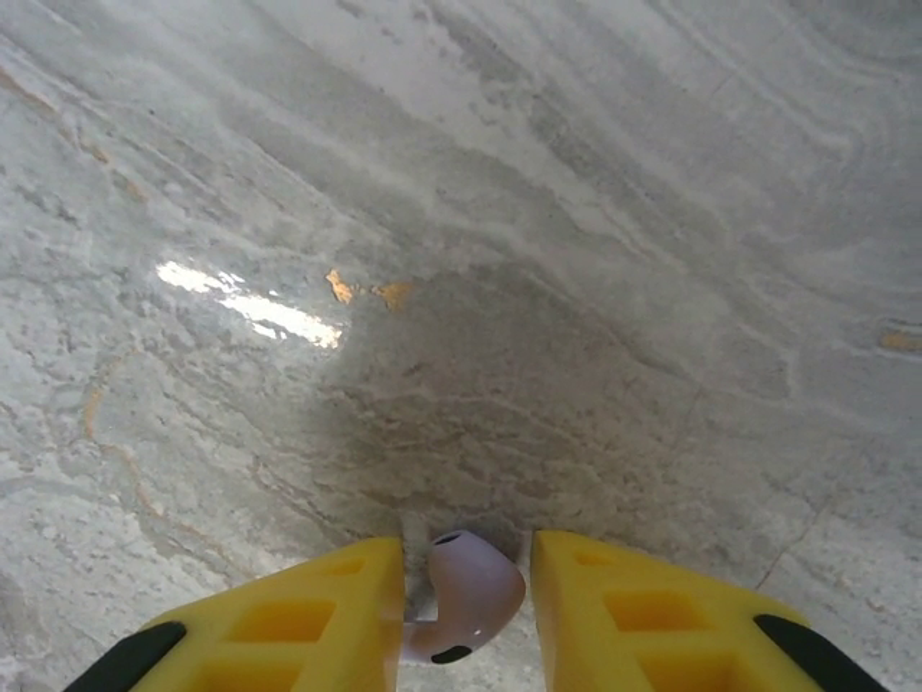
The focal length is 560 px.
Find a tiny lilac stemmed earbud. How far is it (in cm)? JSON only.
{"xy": [479, 584], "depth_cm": 8.4}
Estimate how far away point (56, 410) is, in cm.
9.1
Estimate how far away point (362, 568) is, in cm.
7.8
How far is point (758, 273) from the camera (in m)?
0.072
